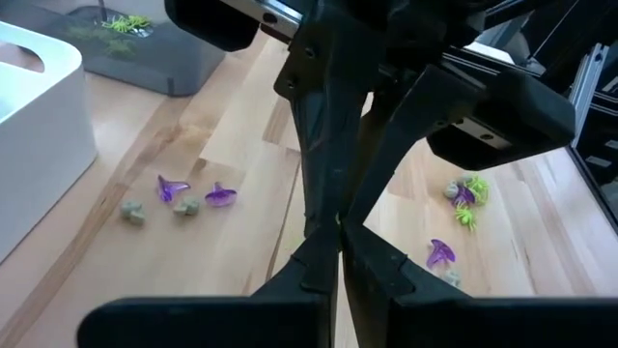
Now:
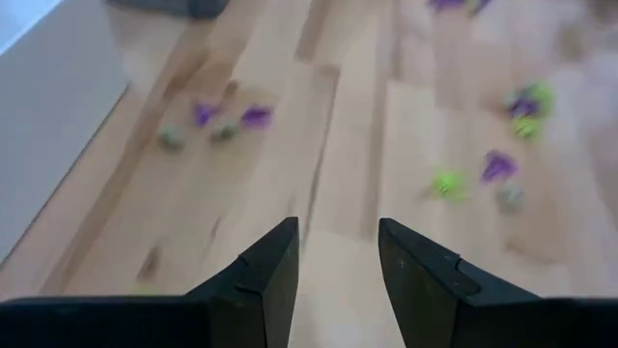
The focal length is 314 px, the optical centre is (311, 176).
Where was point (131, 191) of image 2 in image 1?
[84, 267]
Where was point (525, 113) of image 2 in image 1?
[465, 203]
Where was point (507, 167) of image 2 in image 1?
[448, 255]
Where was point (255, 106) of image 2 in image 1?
[220, 185]
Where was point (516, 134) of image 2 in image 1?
[457, 221]
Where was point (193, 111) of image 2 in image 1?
[159, 186]
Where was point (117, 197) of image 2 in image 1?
[67, 273]
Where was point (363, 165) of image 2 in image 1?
hidden
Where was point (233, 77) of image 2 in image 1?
[202, 155]
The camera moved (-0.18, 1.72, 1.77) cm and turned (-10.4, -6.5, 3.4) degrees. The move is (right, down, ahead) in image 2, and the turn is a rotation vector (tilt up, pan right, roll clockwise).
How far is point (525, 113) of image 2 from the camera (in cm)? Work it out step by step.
Match in image 1: (465, 203)
Lens distortion: small
With the camera's turn undone = (465, 203) rotated by (10.4, 6.5, -3.4) degrees = (512, 135)
Shift in y = 135 - 113 = 22 px
Pixels from centre = 135 - 176 = -41 px
Depth = (focal length * move down - pixels from centre * move ahead) / shift = (314 * 1.72 - (-41) * 1.77) / 22 = (540.08 - (-72.57)) / 22 = 612.65 / 22 = 27.8 cm
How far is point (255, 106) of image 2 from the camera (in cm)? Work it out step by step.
Match in image 1: (220, 185)
Lens distortion: small
With the camera's turn undone = (220, 185) rotated by (10.4, 6.5, -3.4) degrees = (256, 132)
Shift in y = 132 - 106 = 26 px
Pixels from centre = 132 - 176 = -44 px
Depth = (focal length * move down - pixels from centre * move ahead) / shift = (314 * 1.72 - (-44) * 1.77) / 26 = (540.08 - (-77.88)) / 26 = 617.96 / 26 = 23.8 cm
